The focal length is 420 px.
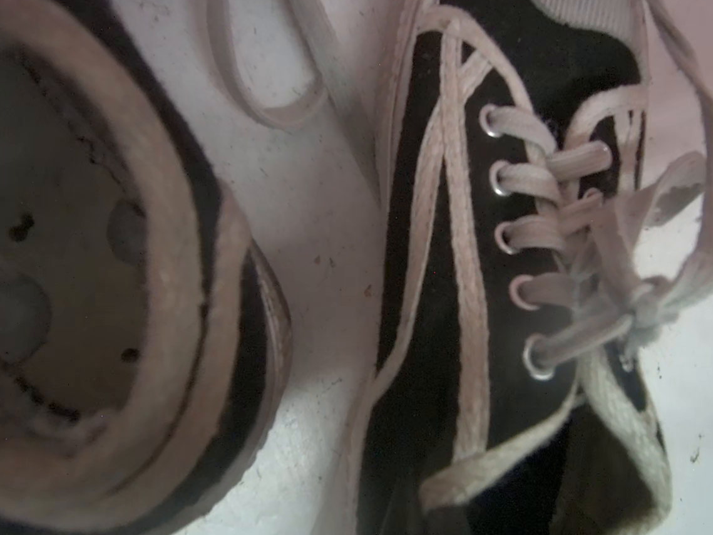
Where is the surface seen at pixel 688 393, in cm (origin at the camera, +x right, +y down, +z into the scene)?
(16.9, 6.0, 19.3)

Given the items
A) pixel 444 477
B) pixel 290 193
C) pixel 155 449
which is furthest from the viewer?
pixel 290 193

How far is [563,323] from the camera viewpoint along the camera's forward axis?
0.102 meters

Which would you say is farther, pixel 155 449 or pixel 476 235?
pixel 476 235

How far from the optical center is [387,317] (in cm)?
12.2

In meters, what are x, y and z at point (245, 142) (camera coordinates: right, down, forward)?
(-0.033, -0.036, 0.135)

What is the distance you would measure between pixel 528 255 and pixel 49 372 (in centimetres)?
11.9

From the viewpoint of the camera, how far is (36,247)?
0.354 ft

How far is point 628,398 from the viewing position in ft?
0.349

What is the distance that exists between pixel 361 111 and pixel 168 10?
2.37 inches

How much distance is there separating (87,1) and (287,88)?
7.5 centimetres

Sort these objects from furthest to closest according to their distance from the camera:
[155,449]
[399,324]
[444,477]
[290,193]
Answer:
1. [290,193]
2. [399,324]
3. [444,477]
4. [155,449]

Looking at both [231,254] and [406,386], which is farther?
[406,386]

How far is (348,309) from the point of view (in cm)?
14.8

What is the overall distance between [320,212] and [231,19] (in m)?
0.060

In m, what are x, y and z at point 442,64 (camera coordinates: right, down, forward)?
(0.026, -0.056, 0.121)

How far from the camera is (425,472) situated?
0.095 m

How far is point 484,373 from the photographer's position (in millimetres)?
97

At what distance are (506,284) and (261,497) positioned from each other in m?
0.104

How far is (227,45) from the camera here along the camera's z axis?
5.19 inches

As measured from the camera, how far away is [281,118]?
13.7 centimetres

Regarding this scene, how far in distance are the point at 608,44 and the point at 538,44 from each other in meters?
0.030

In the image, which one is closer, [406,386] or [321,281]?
[406,386]
